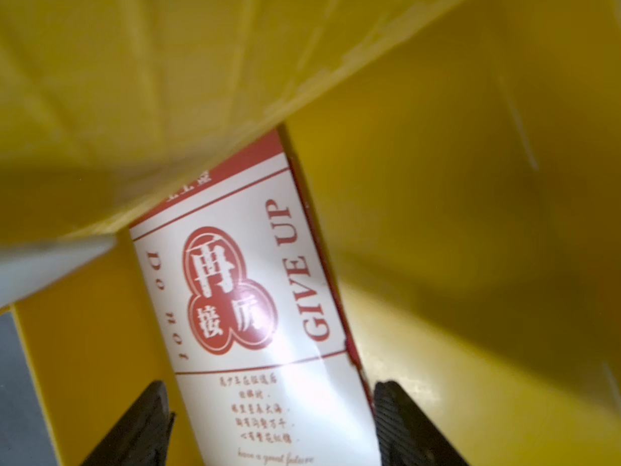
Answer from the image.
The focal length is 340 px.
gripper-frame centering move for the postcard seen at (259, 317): 1.1 cm left, then 2.3 cm down
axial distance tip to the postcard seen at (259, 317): 5.2 cm
